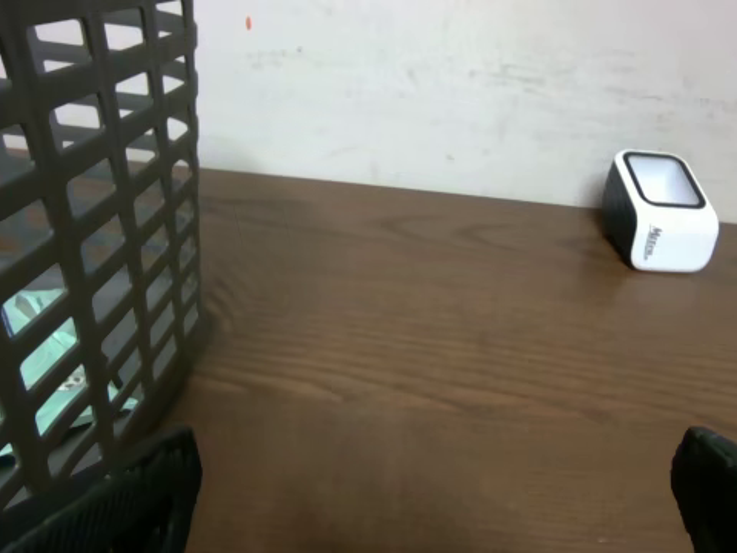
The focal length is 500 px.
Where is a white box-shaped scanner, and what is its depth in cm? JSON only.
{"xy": [660, 215], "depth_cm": 47.9}
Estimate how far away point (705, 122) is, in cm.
57.6
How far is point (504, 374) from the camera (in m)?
0.36
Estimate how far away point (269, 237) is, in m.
0.48
